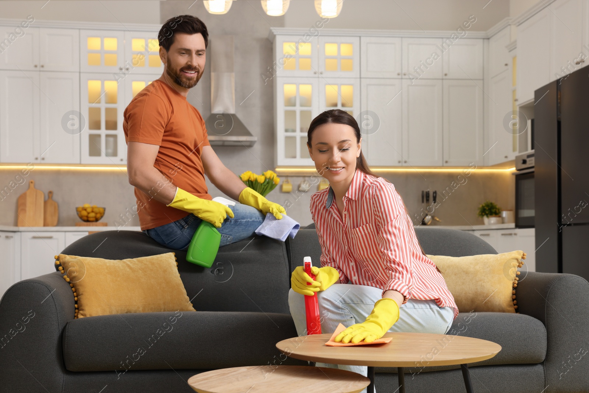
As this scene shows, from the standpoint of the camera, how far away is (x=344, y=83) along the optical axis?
5.24m

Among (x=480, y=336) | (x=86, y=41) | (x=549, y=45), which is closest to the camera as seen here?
(x=480, y=336)

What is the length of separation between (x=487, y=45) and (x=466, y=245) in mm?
3687

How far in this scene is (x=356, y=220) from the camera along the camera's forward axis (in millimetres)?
1564

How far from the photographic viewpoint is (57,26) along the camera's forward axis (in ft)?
16.2

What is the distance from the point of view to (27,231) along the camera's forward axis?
4.54 m

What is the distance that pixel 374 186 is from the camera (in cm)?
151

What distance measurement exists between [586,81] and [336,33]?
2.51 metres

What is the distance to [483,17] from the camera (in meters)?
5.64

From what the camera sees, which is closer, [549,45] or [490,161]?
[549,45]

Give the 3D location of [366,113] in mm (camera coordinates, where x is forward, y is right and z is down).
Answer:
(5246, 727, -841)

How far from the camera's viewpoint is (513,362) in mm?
1824

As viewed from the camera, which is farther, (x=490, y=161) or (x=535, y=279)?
(x=490, y=161)

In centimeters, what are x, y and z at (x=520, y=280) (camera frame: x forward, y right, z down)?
(207, 90, 33)

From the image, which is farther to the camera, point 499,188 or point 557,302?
point 499,188

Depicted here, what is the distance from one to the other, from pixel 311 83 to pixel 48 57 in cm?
253

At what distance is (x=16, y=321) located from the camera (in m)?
1.73

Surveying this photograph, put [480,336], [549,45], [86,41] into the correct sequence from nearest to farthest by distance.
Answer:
[480,336]
[549,45]
[86,41]

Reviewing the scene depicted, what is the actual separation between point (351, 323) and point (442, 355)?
1.32 ft

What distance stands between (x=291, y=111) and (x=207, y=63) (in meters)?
1.05

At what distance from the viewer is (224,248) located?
7.59ft

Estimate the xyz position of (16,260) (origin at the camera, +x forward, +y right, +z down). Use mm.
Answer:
(4469, -2394, 548)

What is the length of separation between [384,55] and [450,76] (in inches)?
28.2
